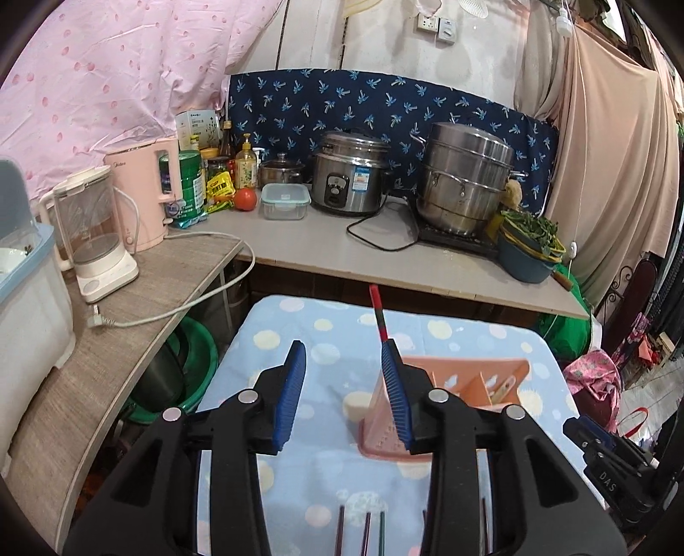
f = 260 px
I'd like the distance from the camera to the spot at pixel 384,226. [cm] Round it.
82 cm
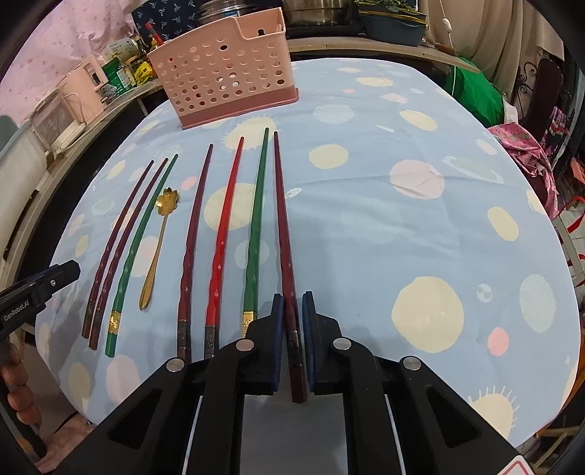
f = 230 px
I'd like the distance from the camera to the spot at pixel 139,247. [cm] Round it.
17 cm
